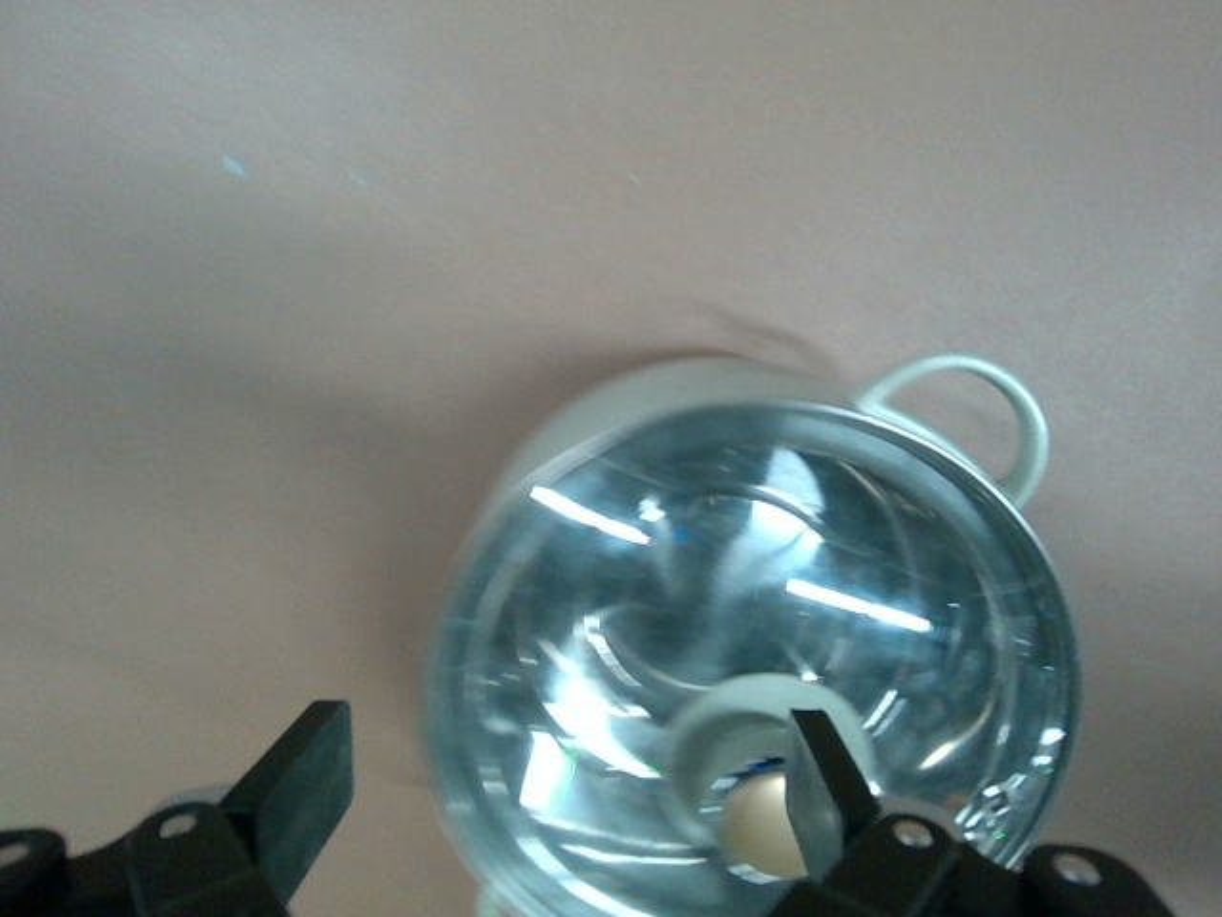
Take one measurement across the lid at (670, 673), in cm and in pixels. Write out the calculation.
Real span ≈ 22.7 cm
Opposite edges: (428, 725), (1059, 592)
Apparent span = √((1059 - 428)² + (725 - 592)²) = 645 px
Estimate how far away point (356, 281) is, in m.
0.368
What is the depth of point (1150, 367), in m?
0.373
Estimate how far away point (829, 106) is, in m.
0.348
